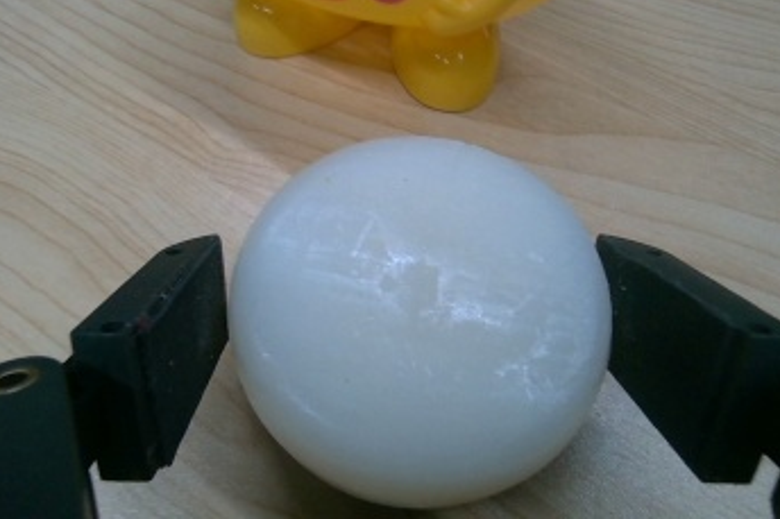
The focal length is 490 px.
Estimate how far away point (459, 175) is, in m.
0.09
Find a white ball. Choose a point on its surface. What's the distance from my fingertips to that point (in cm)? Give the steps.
Where the fingertips would meet: at (403, 275), depth ≈ 11.2 cm
White ball: at (420, 316), depth ≈ 7.3 cm
Ahead = object depth - fingertip depth = 7.3 - 11.2 = -3.9 cm
Right of the fingertips ≈ 0.0 cm
Down from the fingertips ≈ 0.4 cm
Total distance = sqrt(ahead^2 + right^2 + down^2) = sqrt((-3.9)^2 + 0.0^2 + 0.4^2) = 3.9 cm
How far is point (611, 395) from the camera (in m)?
0.10
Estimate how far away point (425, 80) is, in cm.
14.4
